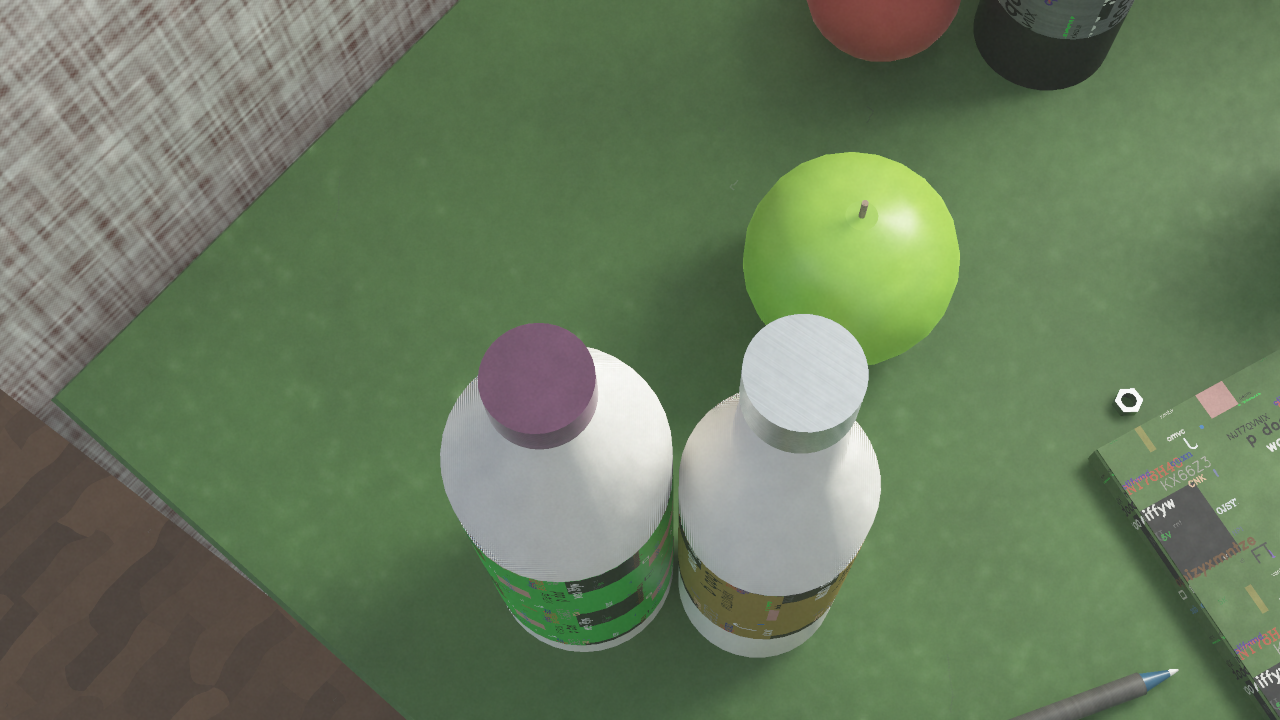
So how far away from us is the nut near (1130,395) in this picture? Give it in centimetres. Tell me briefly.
Approximately 58.2 cm.
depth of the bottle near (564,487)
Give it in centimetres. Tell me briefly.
39.6 cm from the camera.
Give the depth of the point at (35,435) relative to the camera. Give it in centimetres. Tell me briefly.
Depth: 159.6 cm.
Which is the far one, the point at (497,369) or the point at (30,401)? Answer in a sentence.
The point at (30,401) is the more distant one.
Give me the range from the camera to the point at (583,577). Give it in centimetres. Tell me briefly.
43.5 cm from the camera.
